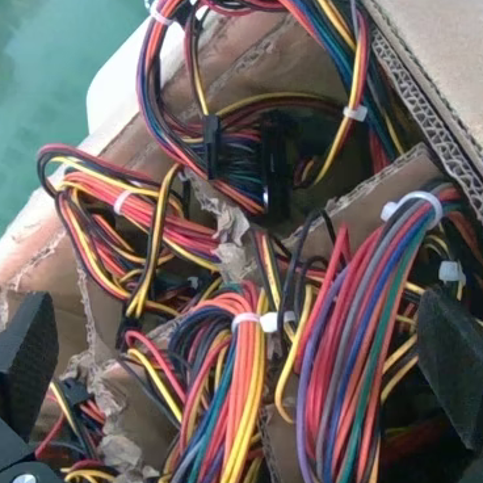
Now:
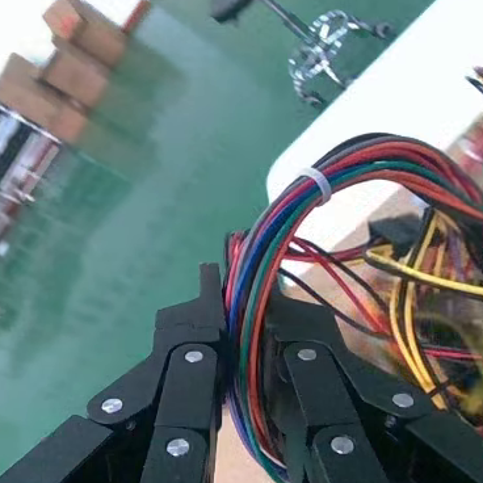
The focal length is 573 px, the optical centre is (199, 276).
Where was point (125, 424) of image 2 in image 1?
on the gripper
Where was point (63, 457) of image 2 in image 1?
on the gripper
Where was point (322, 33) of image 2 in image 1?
out of view
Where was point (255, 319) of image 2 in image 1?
moved
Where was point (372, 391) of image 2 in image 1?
on the gripper
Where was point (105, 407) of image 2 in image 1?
on the gripper
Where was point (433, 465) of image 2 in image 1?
on the gripper
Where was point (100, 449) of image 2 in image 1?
on the gripper
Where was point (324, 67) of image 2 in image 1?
out of view
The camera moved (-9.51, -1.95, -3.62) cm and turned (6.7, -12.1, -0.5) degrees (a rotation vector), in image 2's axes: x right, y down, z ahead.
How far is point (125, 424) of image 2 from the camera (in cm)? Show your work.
In image 1: it moves with the camera, so can't triangulate
Estimated depth ≈ 10.2 cm
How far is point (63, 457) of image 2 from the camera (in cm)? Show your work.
In image 1: it moves with the camera, so can't triangulate
Estimated depth ≈ 9.2 cm
